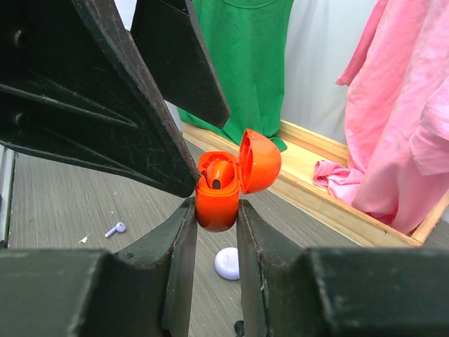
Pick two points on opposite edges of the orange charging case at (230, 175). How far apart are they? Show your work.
Physical span ≈ 4.6 cm
Edges: (196, 212), (266, 138)
Span in pixels = sqrt((266 - 196)^2 + (212 - 138)^2) = 102 px
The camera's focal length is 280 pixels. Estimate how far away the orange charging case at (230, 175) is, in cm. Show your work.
Depth = focal length * physical span / span in pixels = 280 * 4.6 / 102 = 12.6 cm
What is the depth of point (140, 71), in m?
0.094
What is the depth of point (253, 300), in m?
0.067
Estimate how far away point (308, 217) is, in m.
0.498
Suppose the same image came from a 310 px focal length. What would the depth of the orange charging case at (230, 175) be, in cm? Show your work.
Depth = focal length * physical span / span in pixels = 310 * 4.6 / 102 = 14.0 cm
